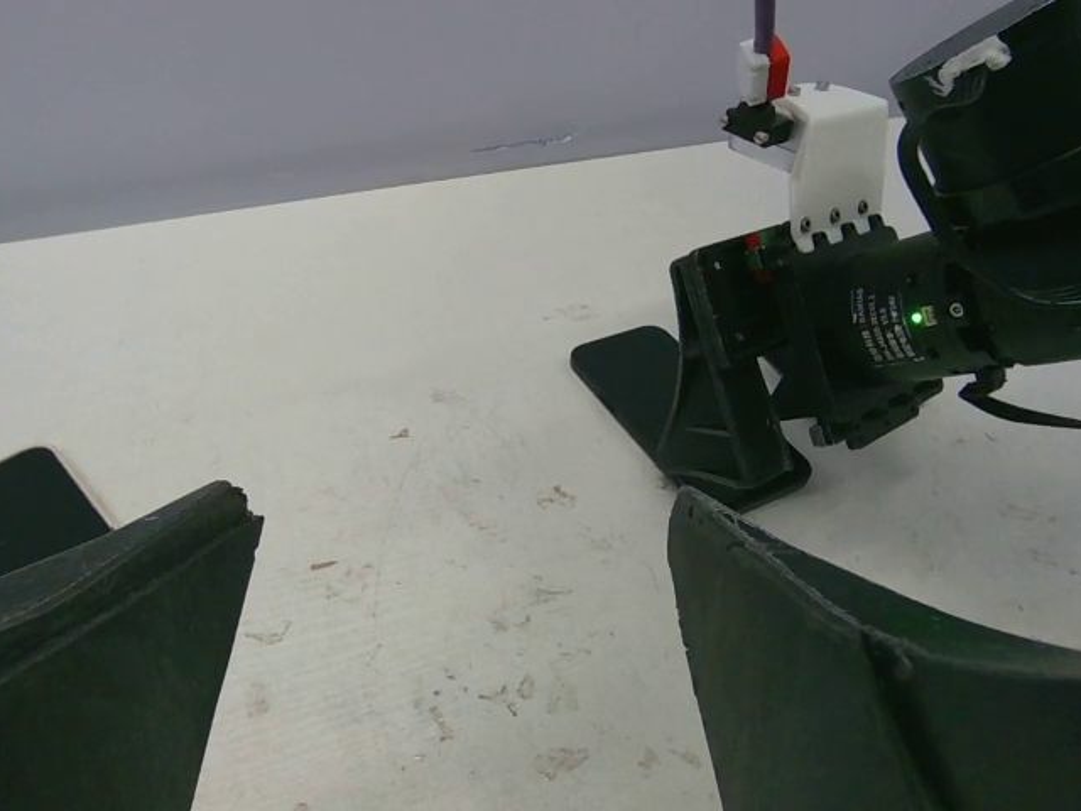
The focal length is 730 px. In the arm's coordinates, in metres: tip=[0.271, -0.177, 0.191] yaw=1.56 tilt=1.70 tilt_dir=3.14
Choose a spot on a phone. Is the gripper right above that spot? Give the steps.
Phone: at (17, 514)
Spot straight below the gripper: below the image
Error right in the image ≈ -0.215 m
Error up in the image ≈ 0.123 m
Image right, in the arm's axes = (cos(yaw), sin(yaw)) = (cos(1.56), sin(1.56)) = (0.011, 1.000)
Image up, in the arm's axes = (-sin(yaw), cos(yaw)) = (-1.000, 0.011)
Move = error right × image right + error up × image up = -0.215 × (0.011, 1.000) + 0.123 × (-1.000, 0.011) = (-0.125, -0.214) m
Goal = tip + move = (0.271, -0.177) + (-0.125, -0.214) = (0.146, -0.391) m
Distance to move = √((-0.125)² + (-0.214)²) = 0.248 m
Lined up (within 0.02 m)? 0.248 ≥ 0.02, so no
